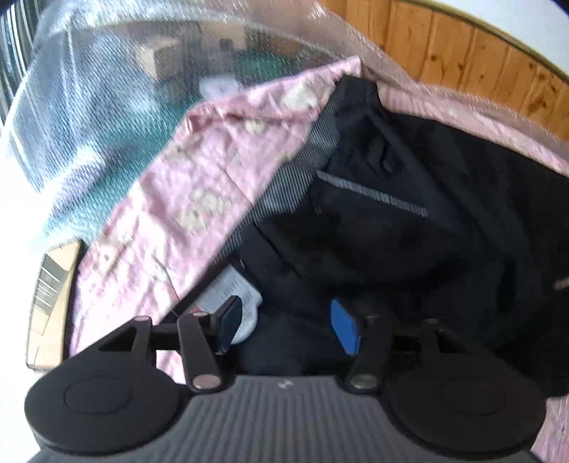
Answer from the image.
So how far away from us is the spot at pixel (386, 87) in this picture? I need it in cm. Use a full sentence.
The distance between the lens and the spot at pixel (386, 87) is 45.1cm.
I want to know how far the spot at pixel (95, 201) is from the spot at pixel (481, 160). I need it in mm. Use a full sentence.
The vector from the spot at pixel (95, 201) to the spot at pixel (481, 160) has a length of 588mm.
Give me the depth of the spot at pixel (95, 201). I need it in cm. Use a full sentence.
Relative to the camera, the spot at pixel (95, 201) sits at a depth of 31.7cm.
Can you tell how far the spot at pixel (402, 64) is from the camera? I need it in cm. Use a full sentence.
In this image, the depth of the spot at pixel (402, 64) is roughly 43.3cm.
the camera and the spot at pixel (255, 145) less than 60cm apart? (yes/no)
Yes.
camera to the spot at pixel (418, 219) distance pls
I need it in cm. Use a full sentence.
The range from the camera to the spot at pixel (418, 219) is 25.4cm.
